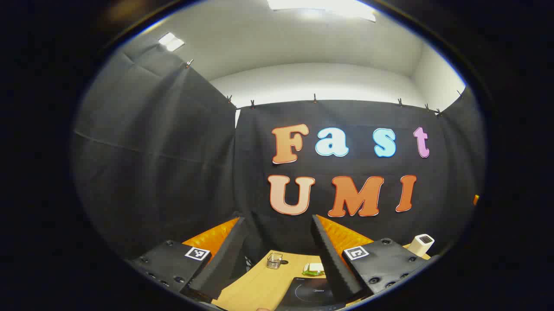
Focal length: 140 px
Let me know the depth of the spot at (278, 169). 99.5 cm.
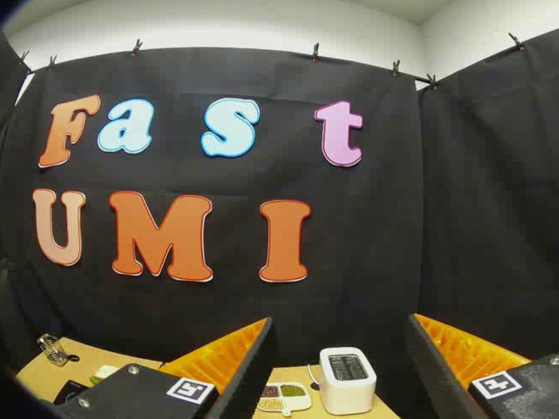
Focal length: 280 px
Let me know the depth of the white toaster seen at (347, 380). 49.9 cm.
